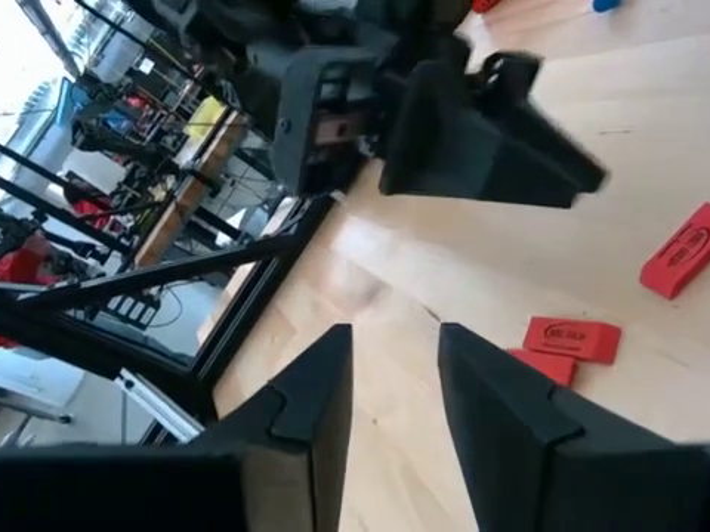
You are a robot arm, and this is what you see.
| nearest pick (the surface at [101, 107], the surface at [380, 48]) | surface at [380, 48] |
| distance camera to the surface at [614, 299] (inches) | 10.0 |
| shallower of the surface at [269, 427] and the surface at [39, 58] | surface at [269, 427] |
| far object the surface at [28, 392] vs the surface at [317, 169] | surface at [28, 392] |
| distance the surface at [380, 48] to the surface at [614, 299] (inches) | 6.9 |
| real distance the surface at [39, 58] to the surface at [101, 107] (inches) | 124.9 |
